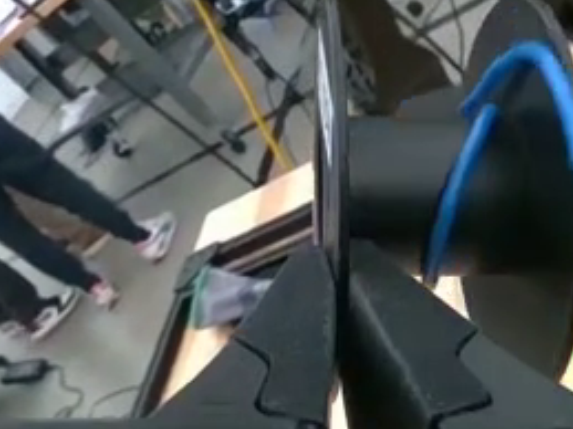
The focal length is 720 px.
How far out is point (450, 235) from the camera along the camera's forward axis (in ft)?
0.461

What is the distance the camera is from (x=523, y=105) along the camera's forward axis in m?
0.132

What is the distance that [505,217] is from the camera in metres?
0.137

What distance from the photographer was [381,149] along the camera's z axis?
5.35 inches

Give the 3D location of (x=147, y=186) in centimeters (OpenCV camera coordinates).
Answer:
(-66.0, -13.6, 337.7)

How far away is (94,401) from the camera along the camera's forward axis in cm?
242.4

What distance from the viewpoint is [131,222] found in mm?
2869

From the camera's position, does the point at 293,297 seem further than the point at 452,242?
No

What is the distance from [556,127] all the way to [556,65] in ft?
0.035

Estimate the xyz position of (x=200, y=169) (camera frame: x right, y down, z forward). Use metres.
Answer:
(-0.380, -0.204, 3.138)

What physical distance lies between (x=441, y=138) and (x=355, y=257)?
0.162ft

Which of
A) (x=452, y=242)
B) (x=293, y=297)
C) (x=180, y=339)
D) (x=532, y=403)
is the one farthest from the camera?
(x=180, y=339)

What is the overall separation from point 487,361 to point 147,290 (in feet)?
8.930

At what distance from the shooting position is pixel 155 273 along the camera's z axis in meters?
2.781

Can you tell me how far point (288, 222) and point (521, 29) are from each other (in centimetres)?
71.7

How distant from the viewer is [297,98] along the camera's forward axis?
2865 mm

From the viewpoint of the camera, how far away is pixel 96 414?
2.359 m

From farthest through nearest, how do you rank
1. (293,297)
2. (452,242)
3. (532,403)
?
(452,242), (293,297), (532,403)

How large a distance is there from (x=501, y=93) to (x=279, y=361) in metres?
0.090

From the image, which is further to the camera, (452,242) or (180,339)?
(180,339)

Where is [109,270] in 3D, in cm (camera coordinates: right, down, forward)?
(-75.7, 23.5, 307.8)

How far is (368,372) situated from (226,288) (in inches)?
28.08
